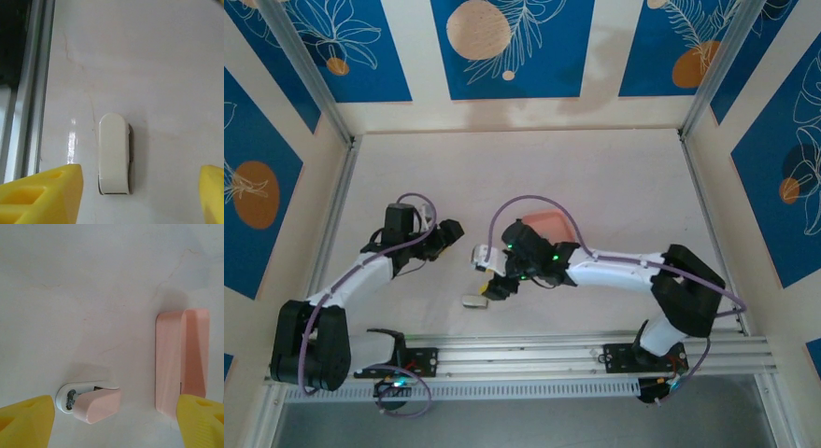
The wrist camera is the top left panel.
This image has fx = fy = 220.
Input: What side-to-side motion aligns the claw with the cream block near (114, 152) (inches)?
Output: 0.8 in left
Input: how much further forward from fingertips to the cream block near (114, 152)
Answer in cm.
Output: ~6.9 cm
